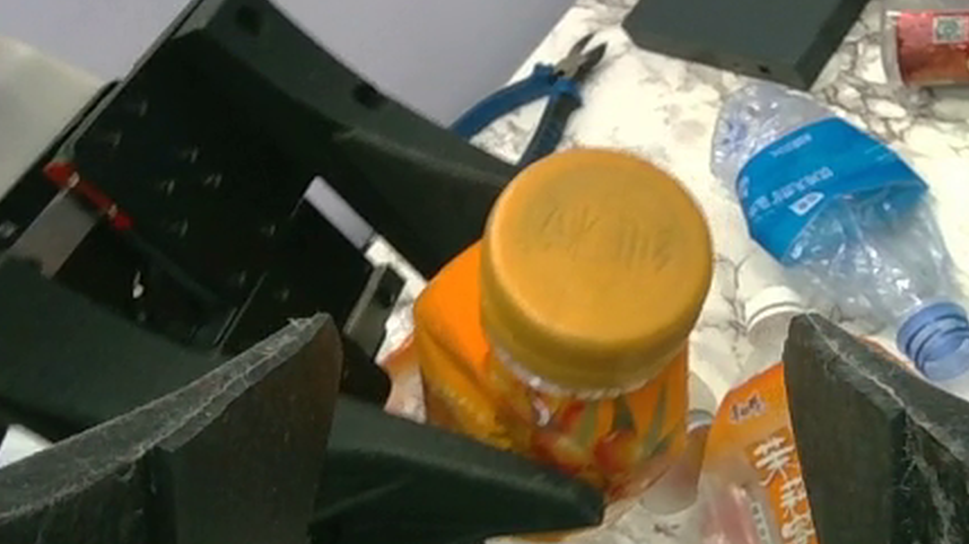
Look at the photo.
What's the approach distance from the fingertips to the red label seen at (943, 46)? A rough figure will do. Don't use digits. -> twenty-seven centimetres
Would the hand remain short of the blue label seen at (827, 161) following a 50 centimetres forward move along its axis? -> nope
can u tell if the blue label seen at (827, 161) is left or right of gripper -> right
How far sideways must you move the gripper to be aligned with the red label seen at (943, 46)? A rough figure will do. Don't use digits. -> right by eighteen centimetres
